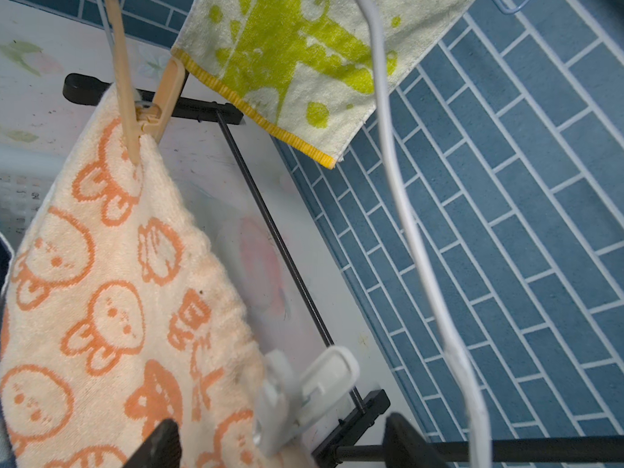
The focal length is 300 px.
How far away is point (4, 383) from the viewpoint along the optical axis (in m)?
0.17

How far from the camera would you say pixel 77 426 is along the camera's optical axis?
7.13 inches

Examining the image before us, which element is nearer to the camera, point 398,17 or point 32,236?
point 32,236

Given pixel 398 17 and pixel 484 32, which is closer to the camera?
pixel 398 17

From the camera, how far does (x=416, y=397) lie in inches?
23.82

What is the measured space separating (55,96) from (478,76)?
24.29 inches

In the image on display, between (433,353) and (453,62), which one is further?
(433,353)

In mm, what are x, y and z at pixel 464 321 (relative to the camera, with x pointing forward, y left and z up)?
(549, -255, -141)

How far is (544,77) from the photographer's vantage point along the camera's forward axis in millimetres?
468

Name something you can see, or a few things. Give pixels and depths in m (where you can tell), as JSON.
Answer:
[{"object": "orange-cream terry towel", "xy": [118, 302], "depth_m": 0.196}, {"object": "thin white wire hanger", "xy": [423, 255]}]

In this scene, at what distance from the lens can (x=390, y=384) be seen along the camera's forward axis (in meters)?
0.58

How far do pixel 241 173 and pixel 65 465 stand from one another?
48.0 centimetres

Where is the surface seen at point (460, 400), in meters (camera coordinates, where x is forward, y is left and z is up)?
(0.558, -0.258, -0.277)

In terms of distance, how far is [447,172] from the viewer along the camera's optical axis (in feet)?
1.80

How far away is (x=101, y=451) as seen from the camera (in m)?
0.18

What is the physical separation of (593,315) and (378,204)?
0.34 meters

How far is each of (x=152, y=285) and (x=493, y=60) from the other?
1.801 feet

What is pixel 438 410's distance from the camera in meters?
0.58
